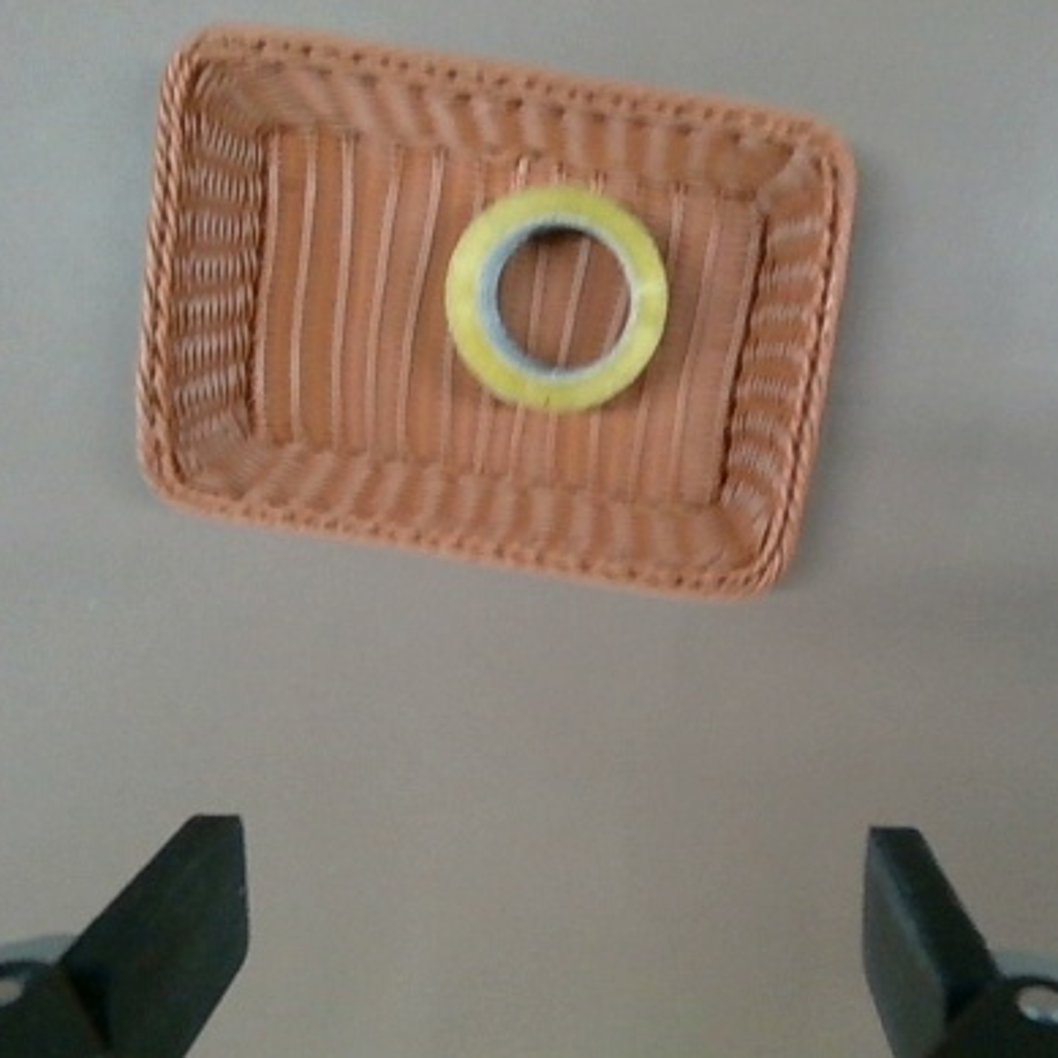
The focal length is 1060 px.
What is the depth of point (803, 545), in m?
0.61
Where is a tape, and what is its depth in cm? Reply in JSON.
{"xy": [515, 376], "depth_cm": 53.9}
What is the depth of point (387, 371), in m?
0.59
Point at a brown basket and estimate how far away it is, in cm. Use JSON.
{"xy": [327, 167], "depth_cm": 57.4}
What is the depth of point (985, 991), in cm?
11.0
